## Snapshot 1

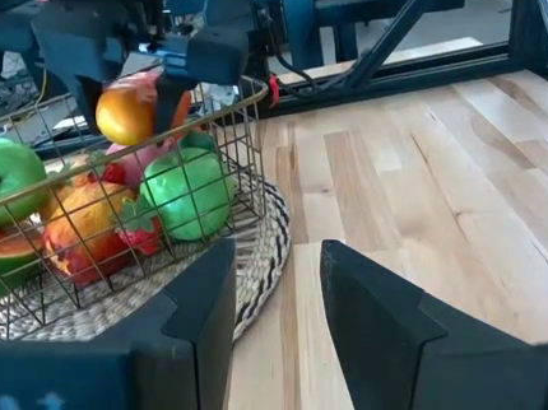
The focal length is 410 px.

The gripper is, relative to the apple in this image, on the right.
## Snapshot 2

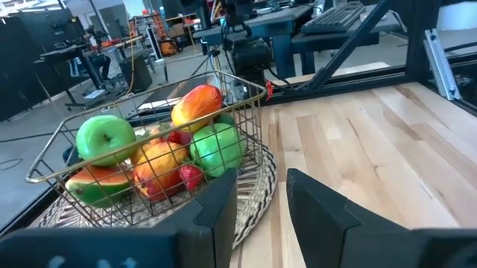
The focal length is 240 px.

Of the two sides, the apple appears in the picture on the left.
